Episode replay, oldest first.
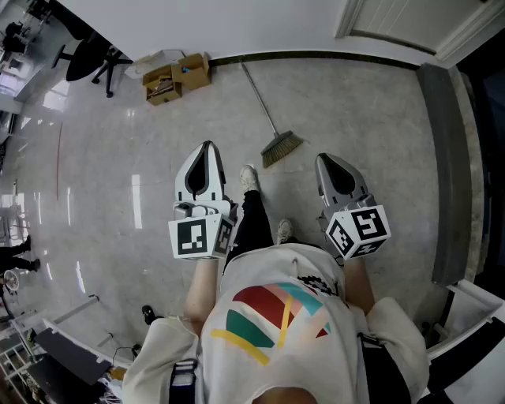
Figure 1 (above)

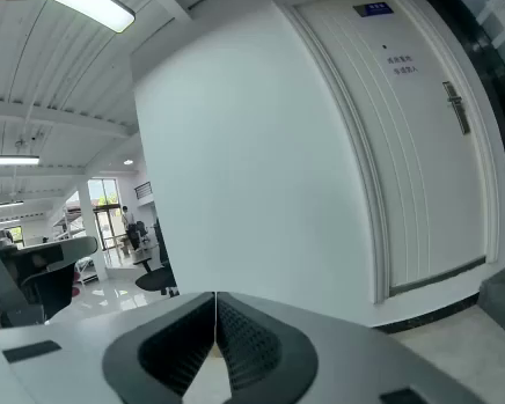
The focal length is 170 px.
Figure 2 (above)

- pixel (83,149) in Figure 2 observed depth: 262.3 centimeters
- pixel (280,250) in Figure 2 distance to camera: 110.3 centimeters
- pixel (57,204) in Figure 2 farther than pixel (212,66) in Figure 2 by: 265.5 centimeters
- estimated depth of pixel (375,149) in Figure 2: 94.9 centimeters
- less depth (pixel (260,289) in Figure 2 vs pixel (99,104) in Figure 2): pixel (260,289) in Figure 2
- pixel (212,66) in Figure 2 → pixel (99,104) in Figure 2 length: 218.9 centimeters
